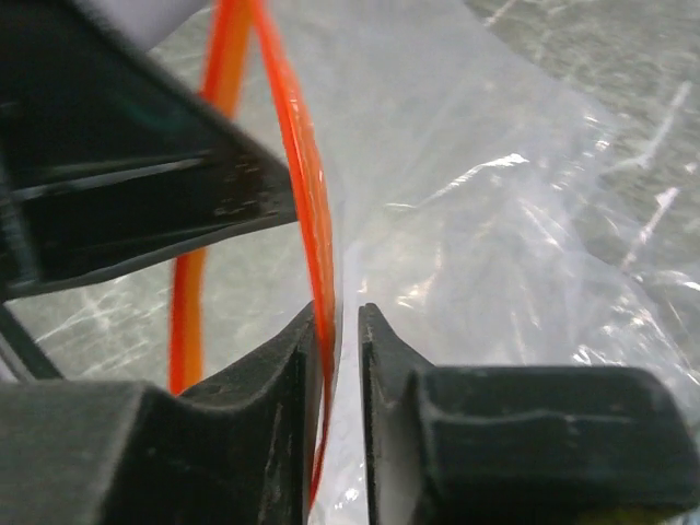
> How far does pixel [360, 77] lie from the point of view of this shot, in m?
0.418 meters
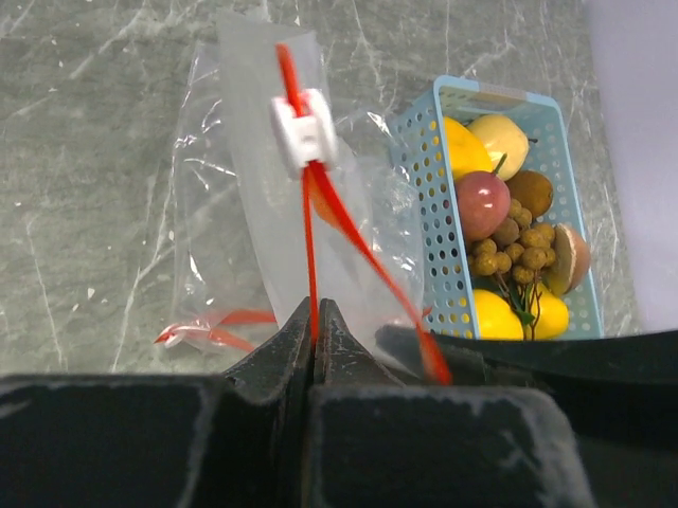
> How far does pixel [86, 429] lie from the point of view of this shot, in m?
0.035 meters
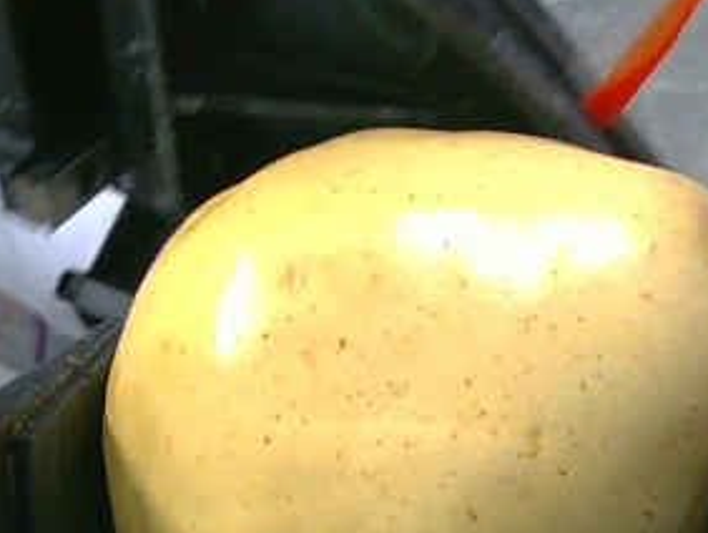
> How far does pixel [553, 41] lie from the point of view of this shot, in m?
0.150 meters
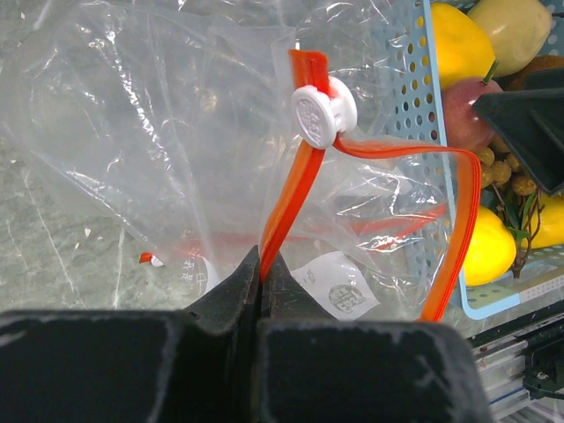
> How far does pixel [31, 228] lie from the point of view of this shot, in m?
0.257 meters
